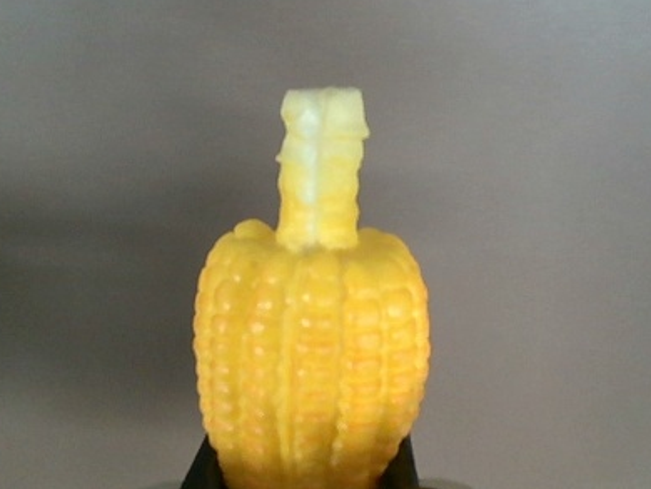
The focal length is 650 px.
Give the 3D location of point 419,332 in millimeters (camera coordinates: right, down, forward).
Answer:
(19, 17, 128)

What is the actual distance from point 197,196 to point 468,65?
145 mm

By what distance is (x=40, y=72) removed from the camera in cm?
30.6

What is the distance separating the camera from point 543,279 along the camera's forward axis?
0.32 metres

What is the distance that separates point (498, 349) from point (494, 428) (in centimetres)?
5.3

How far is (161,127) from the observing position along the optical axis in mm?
310

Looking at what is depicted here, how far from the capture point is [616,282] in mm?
315

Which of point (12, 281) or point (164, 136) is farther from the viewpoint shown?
point (12, 281)

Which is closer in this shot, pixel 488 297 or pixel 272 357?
pixel 272 357

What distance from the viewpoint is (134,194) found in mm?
328

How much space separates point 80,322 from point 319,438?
0.914ft

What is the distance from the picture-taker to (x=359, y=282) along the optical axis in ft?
0.41

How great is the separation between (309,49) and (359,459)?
204 millimetres

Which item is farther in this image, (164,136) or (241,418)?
(164,136)

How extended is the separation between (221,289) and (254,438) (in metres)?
0.03

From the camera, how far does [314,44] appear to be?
28.3 centimetres

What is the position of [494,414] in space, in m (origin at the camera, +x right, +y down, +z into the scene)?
(0.094, 0.094, 0.359)

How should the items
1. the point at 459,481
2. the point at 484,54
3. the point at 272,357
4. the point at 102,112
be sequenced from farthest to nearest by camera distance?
the point at 459,481
the point at 102,112
the point at 484,54
the point at 272,357

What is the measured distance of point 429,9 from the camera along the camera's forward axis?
27.0 cm

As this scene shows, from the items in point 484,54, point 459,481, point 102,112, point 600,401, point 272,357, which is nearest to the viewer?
point 272,357

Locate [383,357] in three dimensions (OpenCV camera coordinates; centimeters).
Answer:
(1.1, 2.1, 12.3)

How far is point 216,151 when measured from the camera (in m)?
0.31

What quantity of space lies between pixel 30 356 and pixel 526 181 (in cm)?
29.3
